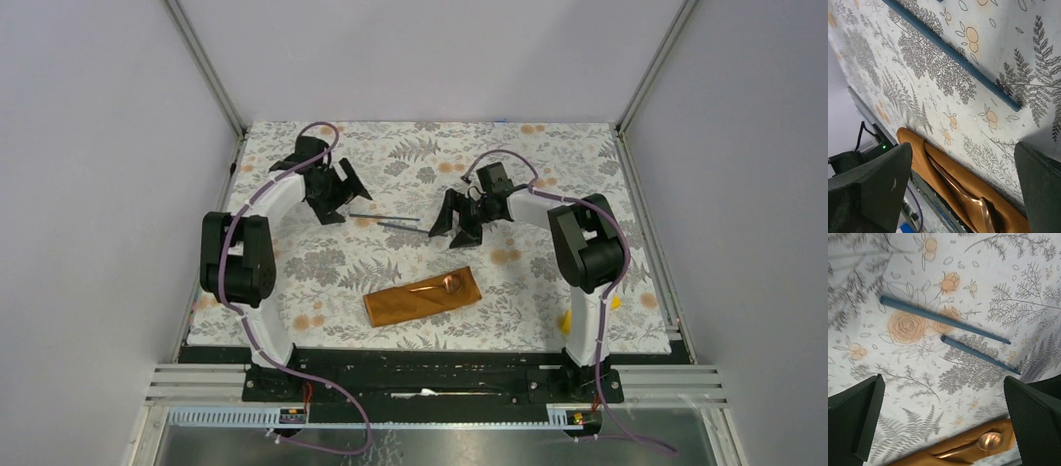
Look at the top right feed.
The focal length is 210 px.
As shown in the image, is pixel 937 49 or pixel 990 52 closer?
pixel 990 52

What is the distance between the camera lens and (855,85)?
600 millimetres

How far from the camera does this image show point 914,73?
23.9 cm

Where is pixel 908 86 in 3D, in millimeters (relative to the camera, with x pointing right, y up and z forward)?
(-45, 38, 270)

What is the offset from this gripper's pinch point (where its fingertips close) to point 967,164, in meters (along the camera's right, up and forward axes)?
(0.013, -0.035, 0.087)

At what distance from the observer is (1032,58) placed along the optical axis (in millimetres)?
105

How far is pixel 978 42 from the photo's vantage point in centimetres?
13.3

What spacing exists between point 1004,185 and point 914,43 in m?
0.158

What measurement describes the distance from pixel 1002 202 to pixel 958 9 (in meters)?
0.164

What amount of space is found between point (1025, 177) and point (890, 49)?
0.217 m

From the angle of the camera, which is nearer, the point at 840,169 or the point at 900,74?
the point at 900,74

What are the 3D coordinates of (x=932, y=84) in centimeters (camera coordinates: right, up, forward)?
(-1.1, 3.2, 21.2)

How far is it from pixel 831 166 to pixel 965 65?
1.532ft

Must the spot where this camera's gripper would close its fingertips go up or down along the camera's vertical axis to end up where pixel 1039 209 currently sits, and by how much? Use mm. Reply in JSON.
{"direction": "down", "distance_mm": 25}

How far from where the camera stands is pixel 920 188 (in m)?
0.523

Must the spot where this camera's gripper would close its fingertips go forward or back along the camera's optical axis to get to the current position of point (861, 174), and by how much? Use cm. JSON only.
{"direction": "back", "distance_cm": 5.8}

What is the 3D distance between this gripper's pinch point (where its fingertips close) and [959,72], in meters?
0.057

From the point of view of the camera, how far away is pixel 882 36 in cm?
26.2

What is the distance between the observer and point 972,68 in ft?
0.482

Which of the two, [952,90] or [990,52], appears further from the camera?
[952,90]

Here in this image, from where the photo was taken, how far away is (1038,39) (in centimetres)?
9.8

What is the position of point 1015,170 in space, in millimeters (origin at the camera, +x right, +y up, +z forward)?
(58, -44, 164)

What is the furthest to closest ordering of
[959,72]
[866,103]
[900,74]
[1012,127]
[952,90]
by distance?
[866,103]
[900,74]
[952,90]
[959,72]
[1012,127]

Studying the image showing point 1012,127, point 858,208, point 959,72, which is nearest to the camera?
point 858,208

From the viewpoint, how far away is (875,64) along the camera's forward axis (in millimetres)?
345

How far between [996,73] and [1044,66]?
3.4 centimetres
